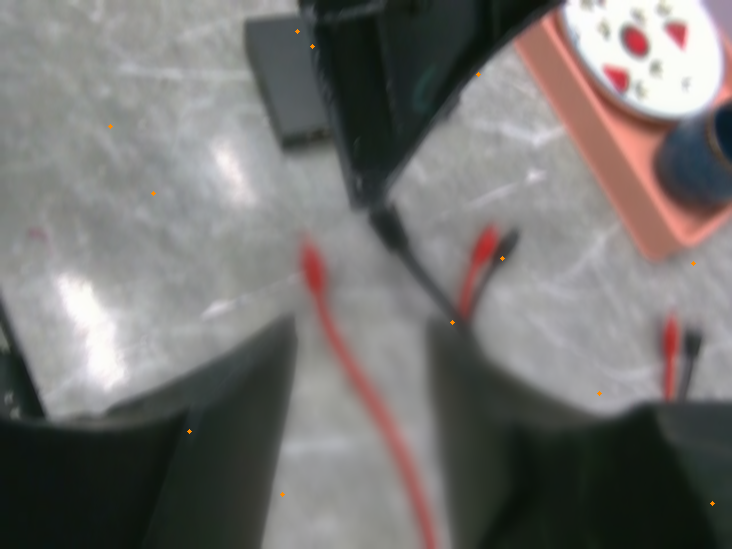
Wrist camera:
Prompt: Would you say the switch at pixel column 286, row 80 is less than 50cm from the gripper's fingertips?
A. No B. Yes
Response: B. Yes

